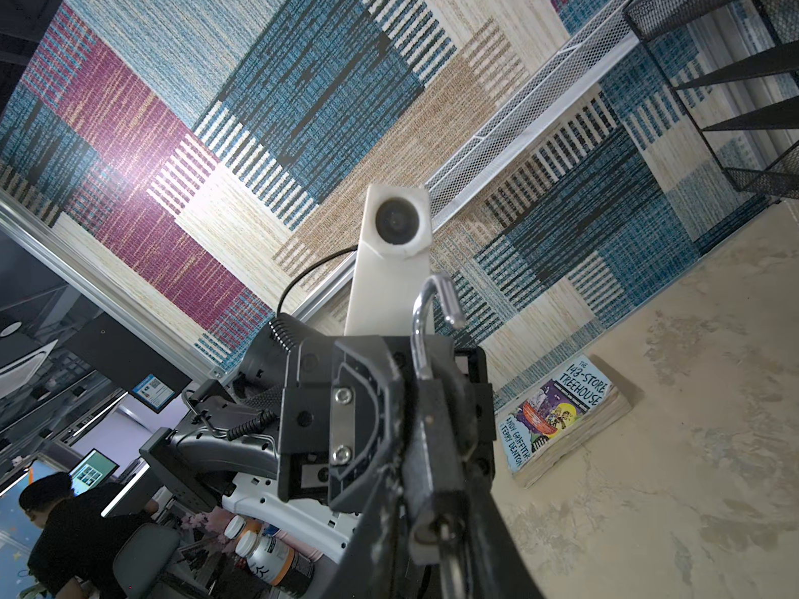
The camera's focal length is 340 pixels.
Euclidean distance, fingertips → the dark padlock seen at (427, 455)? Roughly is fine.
About 1in from the dark padlock seen at (427, 455).
